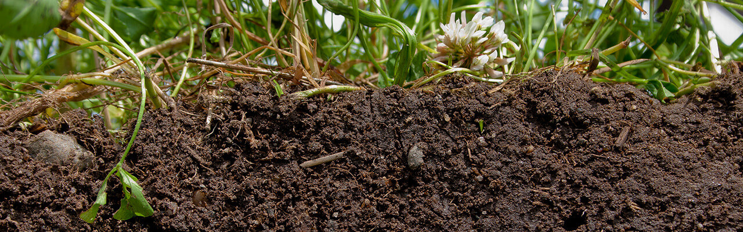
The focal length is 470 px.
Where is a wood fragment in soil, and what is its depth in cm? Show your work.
Position in the image: (323, 160)
Opposite edges: (299, 166), (345, 153)
Size in pixels = √((345 - 299)² + (166 - 153)²) = 48 px
Actual size ≈ 1.2 cm
Depth = focal length · actual size / size in pixels = 470 · 1.2 / 48 = 11.8 cm
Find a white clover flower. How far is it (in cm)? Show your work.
Position in the image: (472, 43)
Opposite edges: (436, 36), (514, 58)
Size in pixels = √((514 - 436)² + (58 - 36)²) = 81 px
Actual size ≈ 2.3 cm
Depth = focal length · actual size / size in pixels = 470 · 2.3 / 81 = 13.3 cm
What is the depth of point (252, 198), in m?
0.122
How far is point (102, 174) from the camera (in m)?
0.125
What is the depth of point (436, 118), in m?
0.126
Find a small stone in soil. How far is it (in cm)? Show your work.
Position in the image: (60, 150)
Opposite edges: (28, 142), (92, 160)
Size in pixels = √((92 - 28)² + (160 - 142)²) = 66 px
Actual size ≈ 1.7 cm
Depth = focal length · actual size / size in pixels = 470 · 1.7 / 66 = 12.1 cm
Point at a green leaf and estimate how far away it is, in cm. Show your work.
Position in the image: (133, 195)
Opposite edges: (119, 166), (142, 216)
Size in pixels = √((142 - 119)² + (216 - 166)²) = 55 px
Actual size ≈ 1.3 cm
Depth = focal length · actual size / size in pixels = 470 · 1.3 / 55 = 11.1 cm
